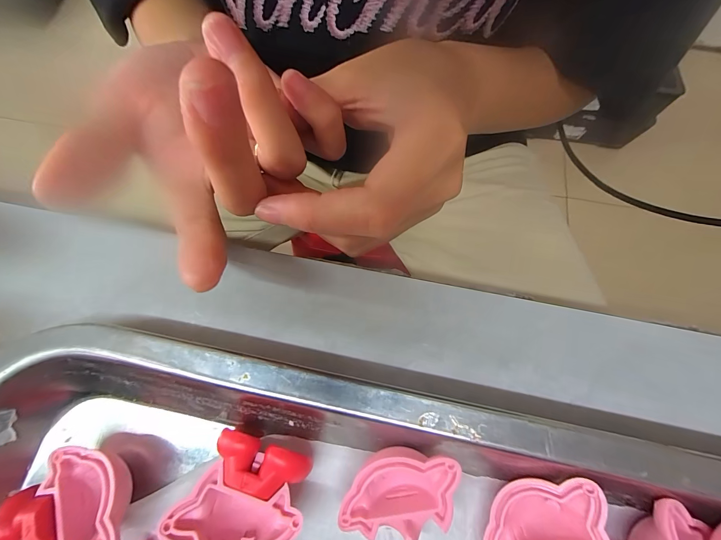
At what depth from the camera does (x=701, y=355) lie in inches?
4.63

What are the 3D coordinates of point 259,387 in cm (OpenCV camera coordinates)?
(-3.2, 3.7, 9.7)

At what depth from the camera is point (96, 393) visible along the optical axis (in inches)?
4.47

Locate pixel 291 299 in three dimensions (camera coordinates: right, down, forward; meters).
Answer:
(-0.029, 0.012, 0.128)

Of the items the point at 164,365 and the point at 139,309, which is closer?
the point at 164,365

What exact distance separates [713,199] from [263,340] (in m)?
2.04

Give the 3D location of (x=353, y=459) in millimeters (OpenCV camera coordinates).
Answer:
(-2, 66, 106)

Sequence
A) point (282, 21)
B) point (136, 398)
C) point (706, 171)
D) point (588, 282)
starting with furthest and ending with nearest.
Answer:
1. point (706, 171)
2. point (588, 282)
3. point (282, 21)
4. point (136, 398)

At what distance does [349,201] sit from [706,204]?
2.02 metres

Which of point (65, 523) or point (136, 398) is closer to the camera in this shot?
point (65, 523)

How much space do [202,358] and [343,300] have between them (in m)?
0.05

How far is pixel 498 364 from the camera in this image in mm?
118

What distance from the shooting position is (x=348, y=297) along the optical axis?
0.416 feet

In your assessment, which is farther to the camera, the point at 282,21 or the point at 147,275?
the point at 282,21

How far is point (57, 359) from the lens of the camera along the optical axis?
10.3 cm

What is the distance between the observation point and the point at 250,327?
0.12 m

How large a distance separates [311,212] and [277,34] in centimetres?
18.8

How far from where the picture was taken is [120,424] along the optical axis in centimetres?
11.8

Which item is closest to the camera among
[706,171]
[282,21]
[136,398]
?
[136,398]

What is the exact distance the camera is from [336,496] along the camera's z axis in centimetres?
10.3

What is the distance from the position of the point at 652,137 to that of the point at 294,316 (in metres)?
2.21

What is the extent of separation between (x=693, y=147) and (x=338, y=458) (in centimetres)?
212.0

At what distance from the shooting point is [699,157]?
1385 mm
